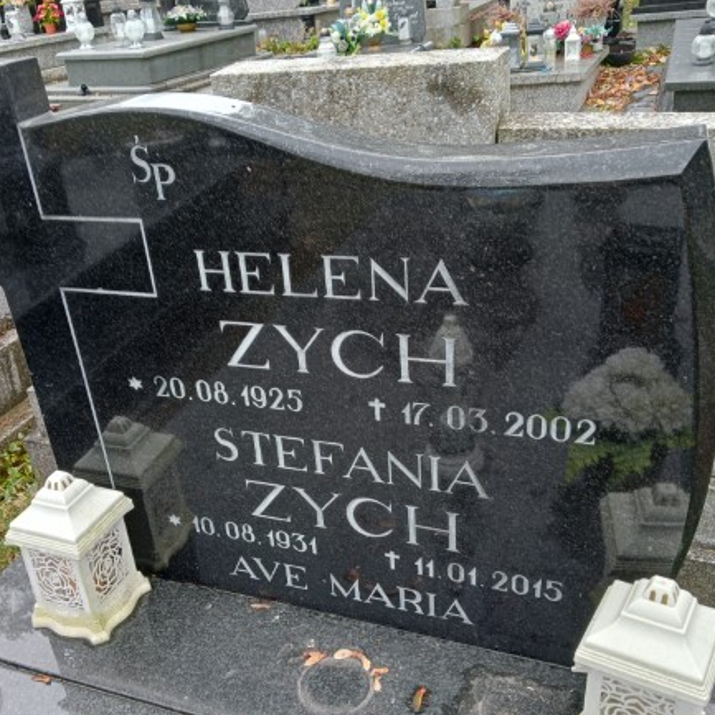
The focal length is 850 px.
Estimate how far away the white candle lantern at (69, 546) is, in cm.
107.5
